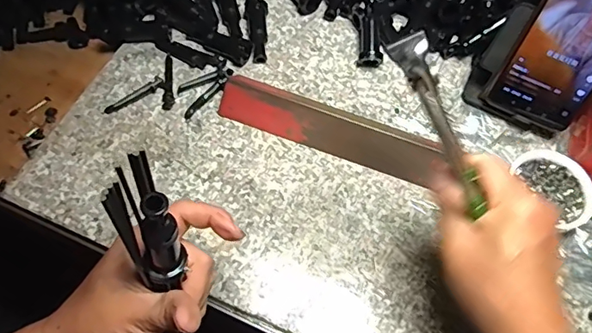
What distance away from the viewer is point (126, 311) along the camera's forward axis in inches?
11.31

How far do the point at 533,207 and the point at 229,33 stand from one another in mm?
346

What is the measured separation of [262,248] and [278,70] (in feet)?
0.603

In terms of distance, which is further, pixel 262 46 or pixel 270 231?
pixel 262 46

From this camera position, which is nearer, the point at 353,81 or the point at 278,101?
the point at 278,101

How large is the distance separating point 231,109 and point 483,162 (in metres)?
0.236

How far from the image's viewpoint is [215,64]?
0.488 meters

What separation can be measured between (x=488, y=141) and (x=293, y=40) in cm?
21.8

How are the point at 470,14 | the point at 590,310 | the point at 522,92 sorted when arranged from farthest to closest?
the point at 470,14 → the point at 522,92 → the point at 590,310

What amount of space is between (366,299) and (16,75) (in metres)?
0.405

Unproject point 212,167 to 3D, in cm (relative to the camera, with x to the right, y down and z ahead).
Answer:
(-7.3, 0.1, 44.1)

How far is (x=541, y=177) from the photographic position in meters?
0.445

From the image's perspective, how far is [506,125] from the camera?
0.488 m

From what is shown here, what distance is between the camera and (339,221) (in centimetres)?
42.6

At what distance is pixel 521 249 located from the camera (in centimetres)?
28.2

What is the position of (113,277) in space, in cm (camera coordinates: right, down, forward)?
(-10.6, 6.4, 29.2)

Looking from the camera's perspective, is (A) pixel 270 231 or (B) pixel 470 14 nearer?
(A) pixel 270 231

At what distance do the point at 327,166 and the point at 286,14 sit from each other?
0.188m

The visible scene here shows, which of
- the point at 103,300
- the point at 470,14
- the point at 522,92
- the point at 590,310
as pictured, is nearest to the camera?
the point at 103,300

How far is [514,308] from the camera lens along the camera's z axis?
10.96 inches

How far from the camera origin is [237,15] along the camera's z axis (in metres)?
0.514

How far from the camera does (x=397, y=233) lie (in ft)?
1.397

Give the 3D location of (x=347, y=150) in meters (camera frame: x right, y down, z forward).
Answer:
(0.046, -0.015, 0.446)
